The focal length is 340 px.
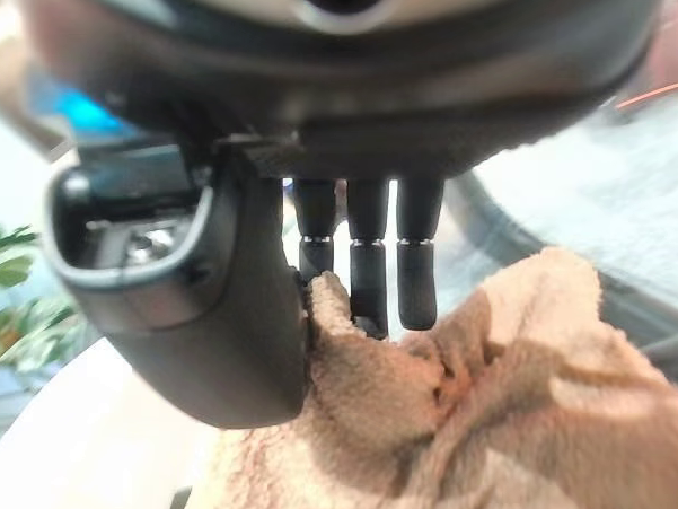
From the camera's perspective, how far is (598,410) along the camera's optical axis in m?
0.09

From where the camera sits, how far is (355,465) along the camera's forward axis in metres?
0.10

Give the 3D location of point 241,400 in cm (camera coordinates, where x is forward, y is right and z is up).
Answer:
(8.2, -2.4, -3.5)

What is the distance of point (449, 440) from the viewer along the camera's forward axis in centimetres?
9.3

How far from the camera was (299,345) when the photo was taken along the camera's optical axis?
0.09 meters

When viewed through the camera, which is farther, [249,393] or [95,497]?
[95,497]

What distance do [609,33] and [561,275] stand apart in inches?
3.07

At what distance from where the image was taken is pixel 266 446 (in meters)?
0.10

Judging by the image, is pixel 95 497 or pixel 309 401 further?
pixel 95 497

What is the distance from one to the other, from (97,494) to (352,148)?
24.5 centimetres

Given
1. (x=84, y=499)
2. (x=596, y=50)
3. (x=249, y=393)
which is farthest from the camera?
(x=84, y=499)

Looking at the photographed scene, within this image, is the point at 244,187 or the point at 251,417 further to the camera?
the point at 251,417

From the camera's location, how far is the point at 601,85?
0.05 metres

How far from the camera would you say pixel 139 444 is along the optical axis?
0.22 meters

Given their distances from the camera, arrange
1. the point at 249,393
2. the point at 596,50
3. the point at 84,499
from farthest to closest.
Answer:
1. the point at 84,499
2. the point at 249,393
3. the point at 596,50

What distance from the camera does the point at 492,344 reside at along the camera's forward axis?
4.00 inches

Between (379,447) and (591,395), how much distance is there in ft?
0.19

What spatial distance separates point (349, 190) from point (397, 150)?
0.07 metres

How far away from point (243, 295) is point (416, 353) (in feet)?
0.20

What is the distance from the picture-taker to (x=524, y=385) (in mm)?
94

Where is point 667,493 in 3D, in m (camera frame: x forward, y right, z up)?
(0.078, 0.078, -0.057)

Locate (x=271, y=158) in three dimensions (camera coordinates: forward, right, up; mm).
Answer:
(63, -13, 18)

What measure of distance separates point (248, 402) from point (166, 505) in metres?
0.18
